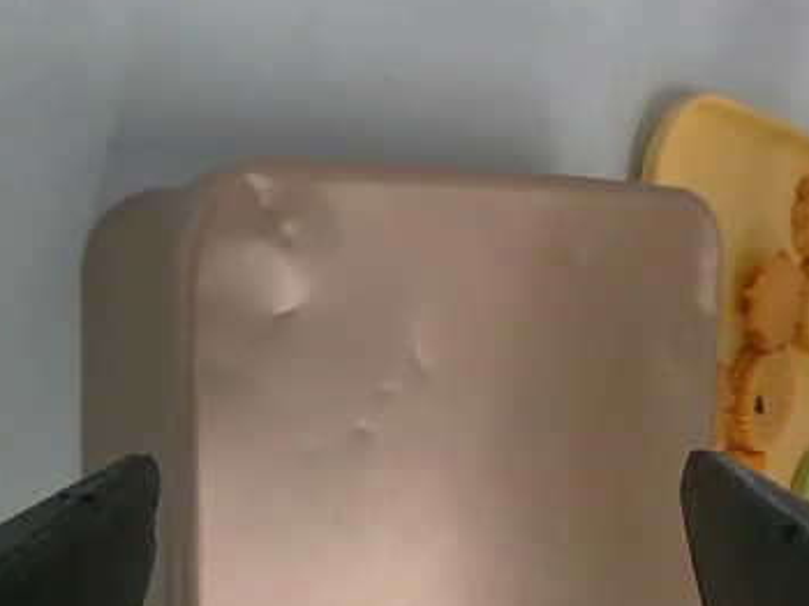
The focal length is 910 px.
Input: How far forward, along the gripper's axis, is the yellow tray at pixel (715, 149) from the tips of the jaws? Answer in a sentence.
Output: The approach depth from the fingertips to the yellow tray is about 0.226 metres.
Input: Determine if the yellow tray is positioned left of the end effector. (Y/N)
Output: N
